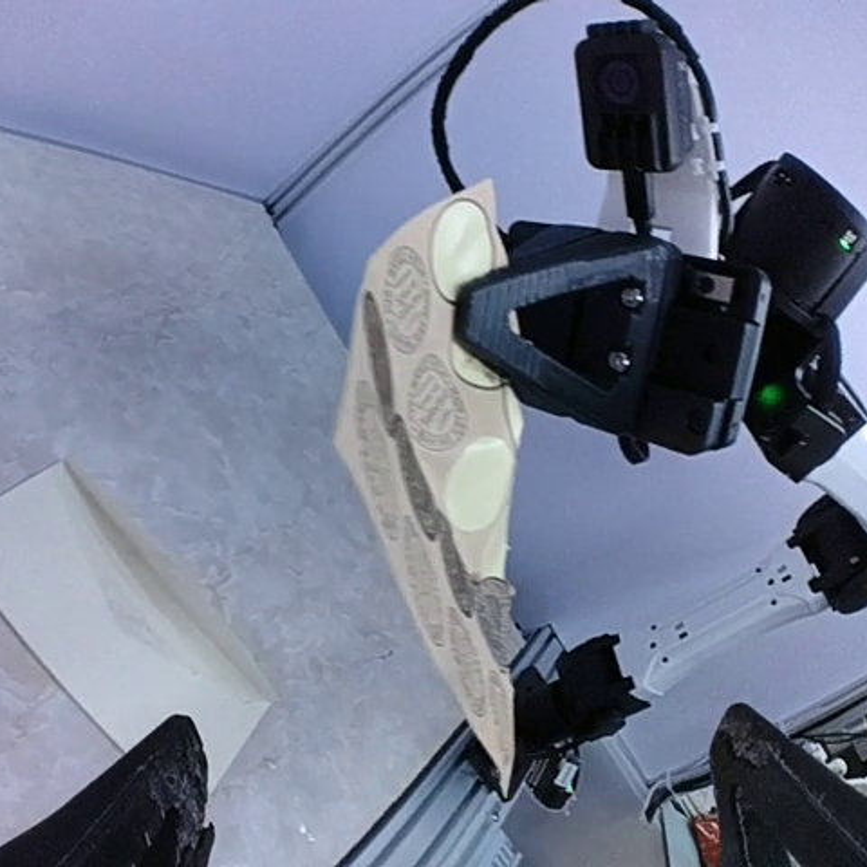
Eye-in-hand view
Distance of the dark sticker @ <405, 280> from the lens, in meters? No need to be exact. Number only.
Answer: 0.15
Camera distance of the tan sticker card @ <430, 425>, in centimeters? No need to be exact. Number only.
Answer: 15
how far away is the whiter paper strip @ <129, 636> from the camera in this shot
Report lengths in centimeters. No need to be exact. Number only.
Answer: 35
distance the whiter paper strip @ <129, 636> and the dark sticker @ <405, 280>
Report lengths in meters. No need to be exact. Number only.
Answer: 0.32
